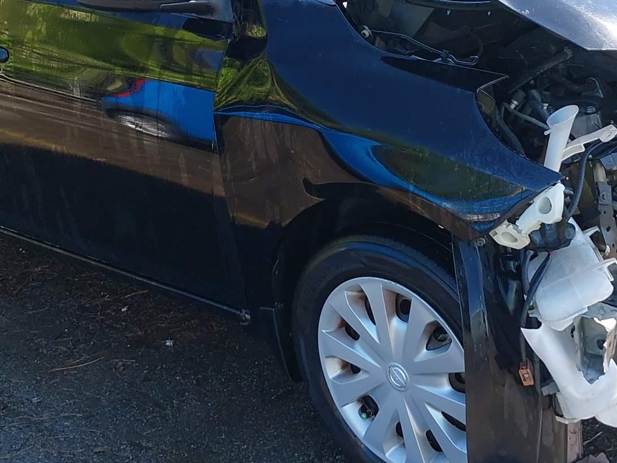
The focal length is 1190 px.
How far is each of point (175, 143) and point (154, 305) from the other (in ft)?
4.09

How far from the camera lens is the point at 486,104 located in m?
2.79

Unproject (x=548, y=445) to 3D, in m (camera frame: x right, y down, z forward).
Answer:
(0.56, 0.50, 2.84)

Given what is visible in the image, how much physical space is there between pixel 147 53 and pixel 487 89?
1069mm

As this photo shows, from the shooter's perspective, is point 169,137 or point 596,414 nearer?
point 596,414

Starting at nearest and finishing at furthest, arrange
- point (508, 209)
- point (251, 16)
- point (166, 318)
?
point (508, 209), point (251, 16), point (166, 318)

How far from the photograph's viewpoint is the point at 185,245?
3.55 m

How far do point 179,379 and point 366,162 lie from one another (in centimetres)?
138

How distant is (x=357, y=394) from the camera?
10.5ft

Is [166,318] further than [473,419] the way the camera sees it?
Yes

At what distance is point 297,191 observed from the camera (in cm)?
311

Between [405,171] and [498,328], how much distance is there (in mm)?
424

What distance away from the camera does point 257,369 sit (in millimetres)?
4000

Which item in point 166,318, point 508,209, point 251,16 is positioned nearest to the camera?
point 508,209

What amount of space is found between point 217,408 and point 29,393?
67 cm

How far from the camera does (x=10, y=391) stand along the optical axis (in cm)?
403

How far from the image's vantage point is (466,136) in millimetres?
2747

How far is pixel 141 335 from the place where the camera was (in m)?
4.29

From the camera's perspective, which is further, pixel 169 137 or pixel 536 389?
pixel 169 137

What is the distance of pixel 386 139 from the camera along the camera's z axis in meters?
2.86

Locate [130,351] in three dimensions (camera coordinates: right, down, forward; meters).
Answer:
(-0.62, 0.41, 4.19)

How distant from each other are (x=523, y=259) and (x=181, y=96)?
1115 mm

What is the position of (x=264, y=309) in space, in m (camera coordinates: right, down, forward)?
(-0.12, 0.22, 3.41)
